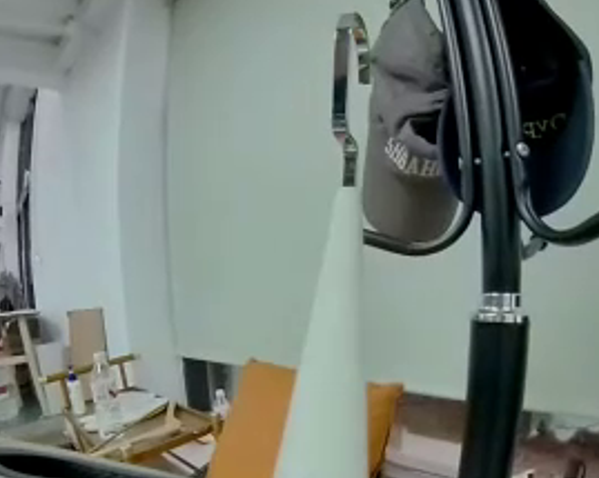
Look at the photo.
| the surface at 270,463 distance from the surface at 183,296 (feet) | 3 |
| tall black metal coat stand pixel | 493,443 |
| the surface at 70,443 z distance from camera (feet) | 5 |
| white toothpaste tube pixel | no white toothpaste tube visible |
